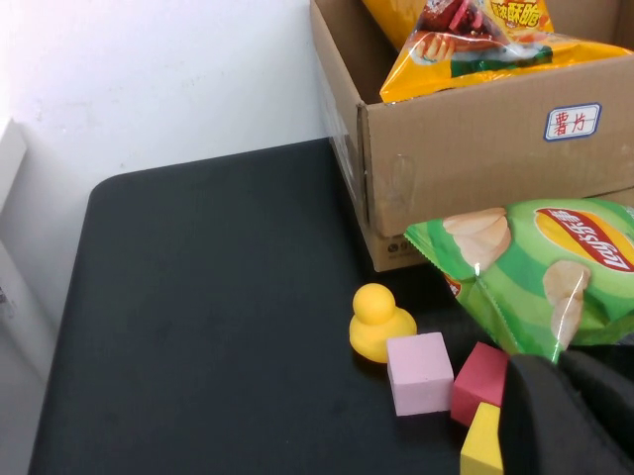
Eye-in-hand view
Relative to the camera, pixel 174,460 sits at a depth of 39 cm.
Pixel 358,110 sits 40 cm from the camera.
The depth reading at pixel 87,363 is 46 cm.
